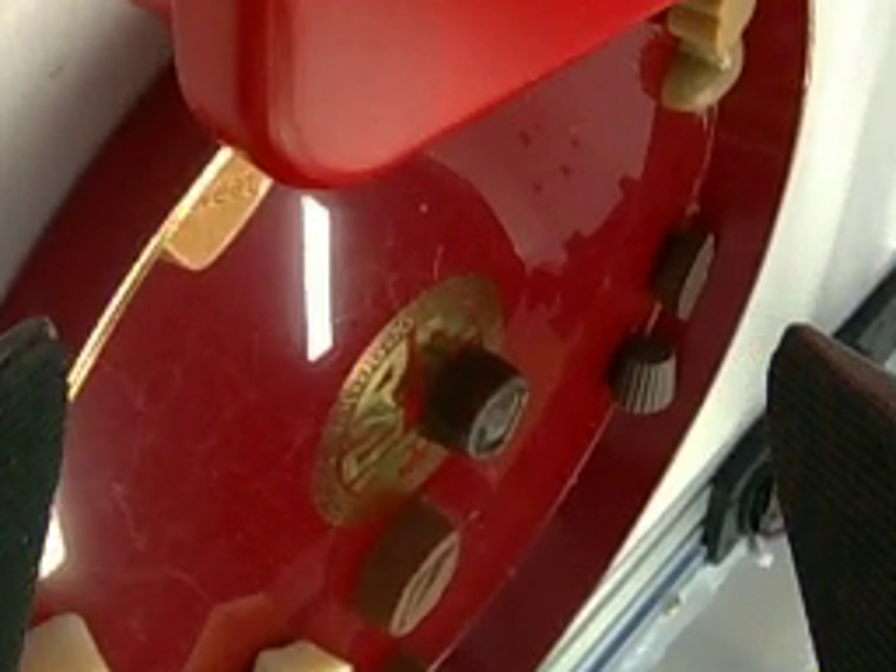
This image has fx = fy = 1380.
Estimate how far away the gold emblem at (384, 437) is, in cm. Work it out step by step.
Real size ≈ 6.8 cm
Edge pixels: (342, 523), (464, 279)
Apparent size = √((464 - 342)² + (523 - 279)²) = 273 px
Depth = focal length × real size / apparent size = 1380 × 6.8 / 273 = 34.4 cm
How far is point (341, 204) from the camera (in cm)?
27.8
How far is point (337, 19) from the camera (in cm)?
14.1
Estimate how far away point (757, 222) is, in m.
0.434
